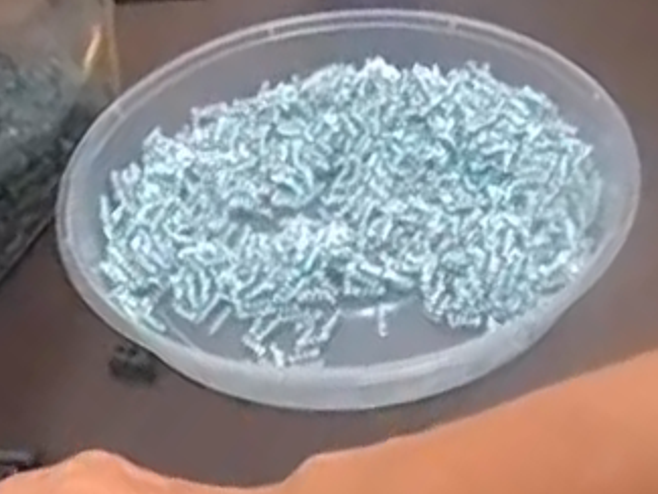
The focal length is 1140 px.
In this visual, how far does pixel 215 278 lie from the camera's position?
0.477 m

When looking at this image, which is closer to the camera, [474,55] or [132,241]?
[132,241]

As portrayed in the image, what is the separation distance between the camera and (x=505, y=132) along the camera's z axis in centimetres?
51.0

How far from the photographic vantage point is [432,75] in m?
0.550

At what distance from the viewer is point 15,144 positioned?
0.487 m

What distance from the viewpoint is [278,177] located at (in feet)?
1.721

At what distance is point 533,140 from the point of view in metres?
0.503

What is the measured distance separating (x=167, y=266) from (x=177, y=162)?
0.232 feet

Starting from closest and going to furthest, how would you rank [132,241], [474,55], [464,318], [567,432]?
[567,432] → [464,318] → [132,241] → [474,55]

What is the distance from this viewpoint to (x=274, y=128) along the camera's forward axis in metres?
0.548

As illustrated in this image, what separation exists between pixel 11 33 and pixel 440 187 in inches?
10.18

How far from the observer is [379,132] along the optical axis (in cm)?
53.3

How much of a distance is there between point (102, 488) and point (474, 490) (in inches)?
4.06

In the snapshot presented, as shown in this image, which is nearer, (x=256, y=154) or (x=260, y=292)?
(x=260, y=292)

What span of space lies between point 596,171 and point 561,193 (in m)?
0.017

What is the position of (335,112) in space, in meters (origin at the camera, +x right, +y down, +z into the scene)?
(0.003, -0.064, 0.545)

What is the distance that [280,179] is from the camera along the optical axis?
0.523m

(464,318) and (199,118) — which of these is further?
(199,118)

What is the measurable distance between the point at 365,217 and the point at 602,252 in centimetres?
10.8

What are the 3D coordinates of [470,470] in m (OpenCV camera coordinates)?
(0.040, 0.063, 0.316)

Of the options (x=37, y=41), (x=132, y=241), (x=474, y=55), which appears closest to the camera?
(x=132, y=241)

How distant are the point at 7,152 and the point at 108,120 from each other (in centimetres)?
5.7

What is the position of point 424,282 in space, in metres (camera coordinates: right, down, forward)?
(0.039, 0.015, 0.465)
